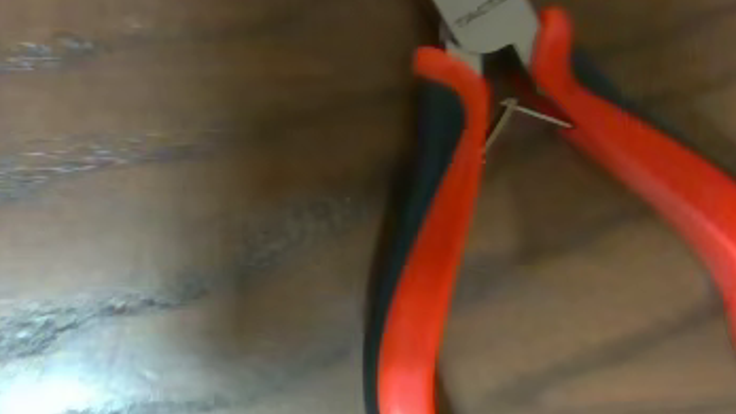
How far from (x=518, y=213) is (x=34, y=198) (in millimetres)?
82

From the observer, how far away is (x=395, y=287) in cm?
11.1

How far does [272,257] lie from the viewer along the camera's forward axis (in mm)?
118

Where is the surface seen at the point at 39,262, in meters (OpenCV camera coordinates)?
(-0.056, 0.009, 0.114)

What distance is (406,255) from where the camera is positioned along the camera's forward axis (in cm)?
11.0

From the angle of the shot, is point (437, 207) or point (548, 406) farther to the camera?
point (548, 406)

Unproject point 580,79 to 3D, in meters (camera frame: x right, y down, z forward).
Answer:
(0.033, -0.020, 0.111)

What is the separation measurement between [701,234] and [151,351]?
0.096 m

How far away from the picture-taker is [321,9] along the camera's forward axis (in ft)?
0.370

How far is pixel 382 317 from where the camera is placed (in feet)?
0.370

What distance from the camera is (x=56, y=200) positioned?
0.113 metres

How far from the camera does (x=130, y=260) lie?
0.380 feet

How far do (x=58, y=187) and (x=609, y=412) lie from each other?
10.8 centimetres

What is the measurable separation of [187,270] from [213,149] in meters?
0.021

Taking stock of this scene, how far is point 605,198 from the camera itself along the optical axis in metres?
0.123

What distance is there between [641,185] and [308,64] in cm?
5.8

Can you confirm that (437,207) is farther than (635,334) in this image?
No

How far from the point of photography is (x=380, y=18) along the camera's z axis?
0.114 meters

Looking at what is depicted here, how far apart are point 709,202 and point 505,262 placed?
0.034 m

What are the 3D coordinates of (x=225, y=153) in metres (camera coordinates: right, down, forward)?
(-0.024, -0.009, 0.115)
